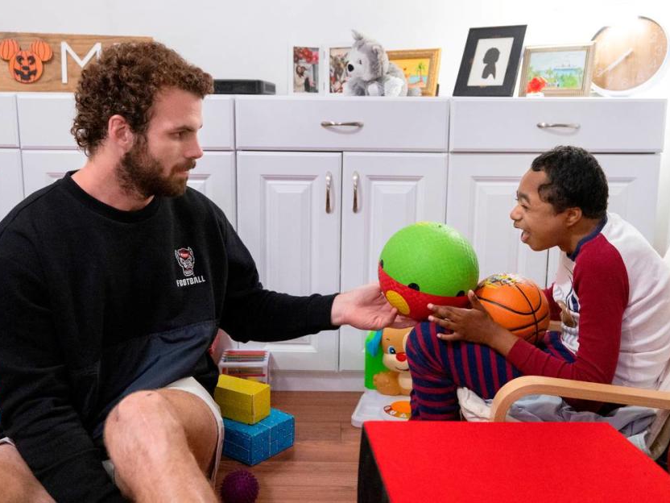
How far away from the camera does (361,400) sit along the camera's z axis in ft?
7.89

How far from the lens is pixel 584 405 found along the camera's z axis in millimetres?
1486

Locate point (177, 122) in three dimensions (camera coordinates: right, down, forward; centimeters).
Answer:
(-36, -29, 146)

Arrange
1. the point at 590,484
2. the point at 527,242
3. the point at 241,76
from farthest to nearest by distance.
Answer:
the point at 241,76 → the point at 527,242 → the point at 590,484

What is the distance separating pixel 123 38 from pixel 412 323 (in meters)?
1.66

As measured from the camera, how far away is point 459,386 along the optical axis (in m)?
1.61

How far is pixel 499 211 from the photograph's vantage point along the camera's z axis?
7.97ft

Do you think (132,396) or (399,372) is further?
(399,372)

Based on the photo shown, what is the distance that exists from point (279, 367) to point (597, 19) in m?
2.03

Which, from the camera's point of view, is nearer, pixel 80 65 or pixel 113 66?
pixel 113 66

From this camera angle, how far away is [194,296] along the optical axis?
1.56 m

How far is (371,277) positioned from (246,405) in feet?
2.41

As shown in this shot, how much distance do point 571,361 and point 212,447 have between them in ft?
2.96

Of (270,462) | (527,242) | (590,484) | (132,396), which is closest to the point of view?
(590,484)

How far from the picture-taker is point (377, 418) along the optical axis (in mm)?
2245

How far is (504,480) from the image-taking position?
993 mm

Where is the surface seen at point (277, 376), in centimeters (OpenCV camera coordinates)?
(-23, 51, 260)

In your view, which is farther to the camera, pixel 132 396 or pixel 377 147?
pixel 377 147

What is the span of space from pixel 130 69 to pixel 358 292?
2.58ft

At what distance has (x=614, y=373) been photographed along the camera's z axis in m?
1.53

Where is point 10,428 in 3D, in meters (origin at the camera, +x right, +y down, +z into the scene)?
(-0.63, 0.34, 1.23)

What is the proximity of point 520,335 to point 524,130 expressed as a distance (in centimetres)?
103

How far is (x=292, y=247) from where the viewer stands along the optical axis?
8.09 ft
